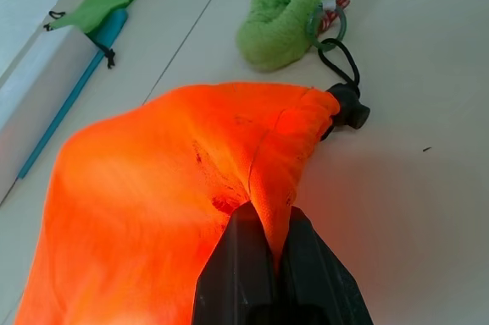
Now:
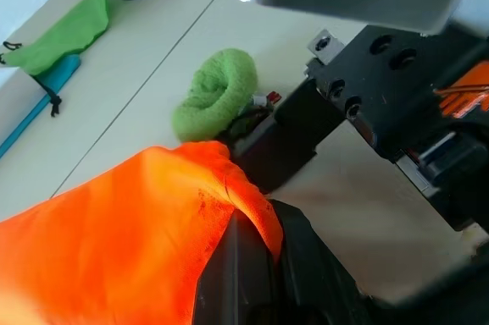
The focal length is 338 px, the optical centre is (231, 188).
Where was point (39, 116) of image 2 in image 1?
[97, 69]
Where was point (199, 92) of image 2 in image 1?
[261, 10]
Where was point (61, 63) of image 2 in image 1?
[109, 18]
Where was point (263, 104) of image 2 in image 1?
[332, 9]
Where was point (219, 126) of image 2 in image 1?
[288, 36]
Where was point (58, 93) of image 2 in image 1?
[112, 46]
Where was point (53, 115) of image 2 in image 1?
[110, 67]
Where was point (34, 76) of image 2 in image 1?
[86, 34]
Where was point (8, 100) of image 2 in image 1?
[66, 58]
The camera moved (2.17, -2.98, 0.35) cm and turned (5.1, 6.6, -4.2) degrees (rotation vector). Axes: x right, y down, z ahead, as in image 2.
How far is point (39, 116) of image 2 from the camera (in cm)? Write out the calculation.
Match in image 1: (97, 69)
Lens distortion: small
Corrected for the turn = (97, 69) rotated by (-5.1, -6.6, 4.2) degrees = (63, 86)
Shift in y = 86 - 116 = -30 px
Pixels from centre = 86 - 188 = -102 px
Depth = (focal length · move down - pixels from centre · move ahead) / shift = (338 · (-2.98) - (-102) · 0.35) / (-30) = (-1007.24 - (-35.7)) / (-30) = -971.54 / (-30) = 32.4 cm
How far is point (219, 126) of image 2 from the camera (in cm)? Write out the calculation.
Match in image 1: (288, 36)
Lens distortion: small
Corrected for the turn = (288, 36) rotated by (-5.1, -6.6, 4.2) degrees = (257, 76)
Shift in y = 76 - 126 = -50 px
Pixels from centre = 76 - 188 = -112 px
Depth = (focal length · move down - pixels from centre · move ahead) / shift = (338 · (-2.98) - (-112) · 0.35) / (-50) = (-1007.24 - (-39.2)) / (-50) = -968.04 / (-50) = 19.4 cm
